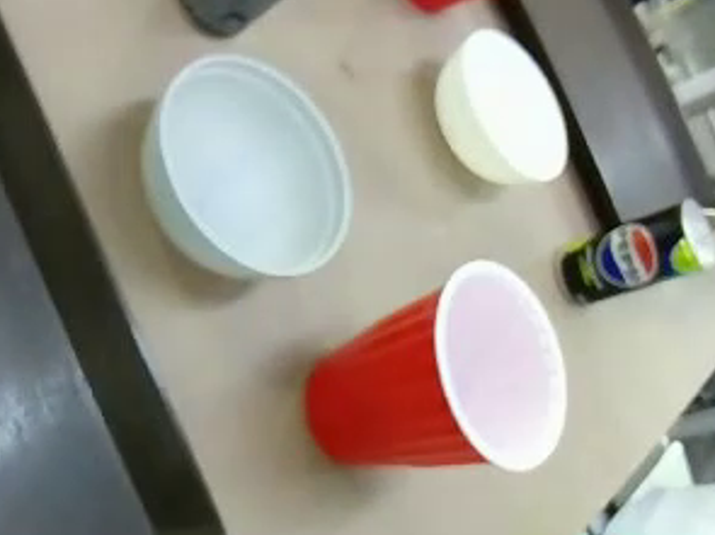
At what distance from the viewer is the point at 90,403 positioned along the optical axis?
36.1 centimetres

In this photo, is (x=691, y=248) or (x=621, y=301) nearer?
(x=691, y=248)

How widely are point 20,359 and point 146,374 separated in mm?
54

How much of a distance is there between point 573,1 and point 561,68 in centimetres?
11.0

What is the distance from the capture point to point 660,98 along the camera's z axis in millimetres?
901

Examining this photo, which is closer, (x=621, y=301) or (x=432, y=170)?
(x=432, y=170)

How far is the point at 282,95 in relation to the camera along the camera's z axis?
17.94 inches

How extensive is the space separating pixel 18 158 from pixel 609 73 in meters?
0.632

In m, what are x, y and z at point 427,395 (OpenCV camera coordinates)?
(0.030, 0.053, 0.366)

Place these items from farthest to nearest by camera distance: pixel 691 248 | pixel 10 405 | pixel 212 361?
1. pixel 691 248
2. pixel 212 361
3. pixel 10 405

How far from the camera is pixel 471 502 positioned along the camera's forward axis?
20.39 inches

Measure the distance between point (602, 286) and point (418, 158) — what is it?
0.556 feet

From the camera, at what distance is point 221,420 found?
0.411m

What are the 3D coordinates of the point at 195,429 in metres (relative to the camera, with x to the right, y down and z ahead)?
(-0.075, 0.075, 0.398)

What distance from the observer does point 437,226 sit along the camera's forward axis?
23.00 inches

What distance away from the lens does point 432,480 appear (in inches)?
19.65

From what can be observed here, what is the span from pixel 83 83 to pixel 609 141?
1.695 ft

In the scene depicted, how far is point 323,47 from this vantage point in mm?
560

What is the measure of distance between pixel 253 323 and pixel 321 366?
4.1 centimetres

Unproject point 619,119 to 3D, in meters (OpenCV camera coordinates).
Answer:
(0.252, -0.142, 0.810)

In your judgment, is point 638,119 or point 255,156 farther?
point 638,119

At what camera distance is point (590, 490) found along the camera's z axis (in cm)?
61.3

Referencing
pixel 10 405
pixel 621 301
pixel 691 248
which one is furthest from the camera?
pixel 621 301
